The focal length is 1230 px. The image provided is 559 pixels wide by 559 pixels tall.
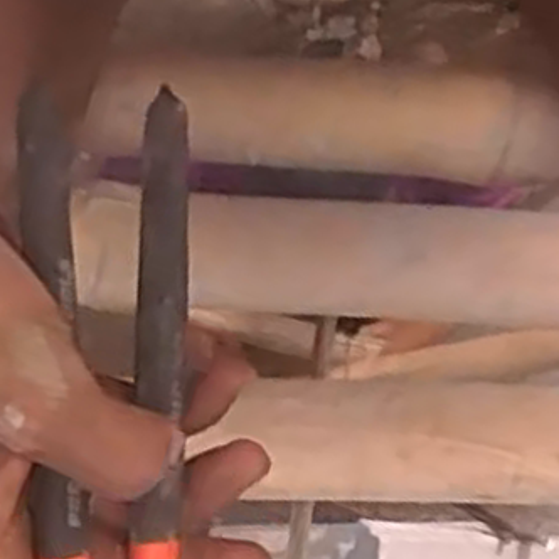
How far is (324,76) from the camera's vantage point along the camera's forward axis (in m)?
0.614

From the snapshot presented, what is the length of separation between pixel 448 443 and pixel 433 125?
0.163 metres

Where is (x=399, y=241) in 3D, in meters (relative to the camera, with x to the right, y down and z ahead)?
(0.055, -0.017, 0.573)

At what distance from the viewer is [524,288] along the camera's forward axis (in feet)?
1.897

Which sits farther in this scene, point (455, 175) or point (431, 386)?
point (455, 175)

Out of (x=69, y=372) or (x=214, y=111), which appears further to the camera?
(x=214, y=111)

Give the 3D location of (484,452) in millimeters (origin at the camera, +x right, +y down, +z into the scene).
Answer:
(92, 78, 552)

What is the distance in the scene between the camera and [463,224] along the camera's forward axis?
1.883 ft

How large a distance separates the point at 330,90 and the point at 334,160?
35mm

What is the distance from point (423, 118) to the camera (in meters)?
0.618

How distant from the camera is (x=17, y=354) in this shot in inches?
10.61

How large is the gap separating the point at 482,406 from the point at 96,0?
0.828 ft

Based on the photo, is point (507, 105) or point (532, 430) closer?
point (532, 430)

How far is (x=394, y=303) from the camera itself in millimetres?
584

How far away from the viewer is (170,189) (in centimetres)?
34.3

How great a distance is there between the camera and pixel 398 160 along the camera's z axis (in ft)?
2.055

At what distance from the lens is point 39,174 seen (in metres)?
0.312

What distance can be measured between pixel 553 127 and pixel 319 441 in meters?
0.196

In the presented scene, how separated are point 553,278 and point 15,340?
1.176ft

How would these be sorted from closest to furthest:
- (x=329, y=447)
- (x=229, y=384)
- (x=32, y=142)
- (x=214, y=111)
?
(x=32, y=142) < (x=229, y=384) < (x=329, y=447) < (x=214, y=111)

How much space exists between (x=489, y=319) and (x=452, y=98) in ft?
0.369

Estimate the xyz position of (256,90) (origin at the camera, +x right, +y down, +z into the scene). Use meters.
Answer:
(-0.011, -0.091, 0.606)

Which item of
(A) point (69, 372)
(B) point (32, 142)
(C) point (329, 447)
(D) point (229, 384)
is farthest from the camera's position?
(C) point (329, 447)
